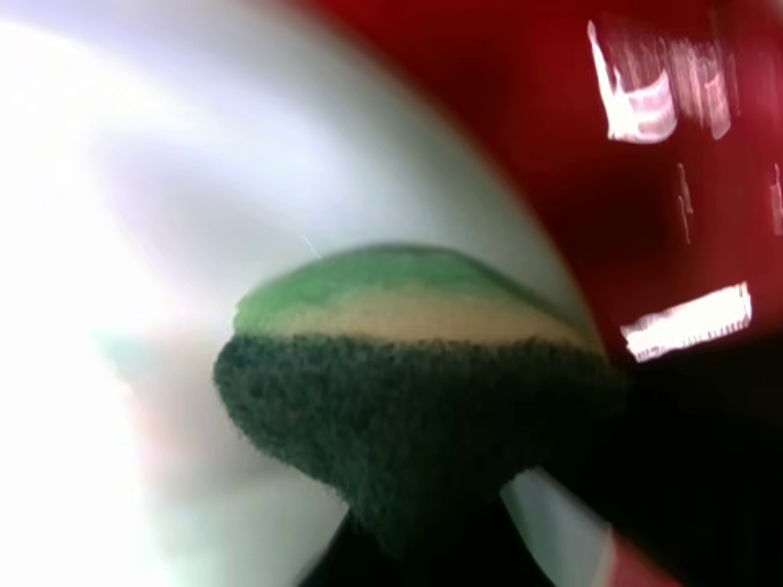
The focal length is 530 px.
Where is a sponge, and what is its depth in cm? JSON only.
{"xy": [408, 377], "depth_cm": 6.5}
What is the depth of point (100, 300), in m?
0.070
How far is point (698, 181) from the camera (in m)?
0.099
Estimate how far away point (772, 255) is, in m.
0.112
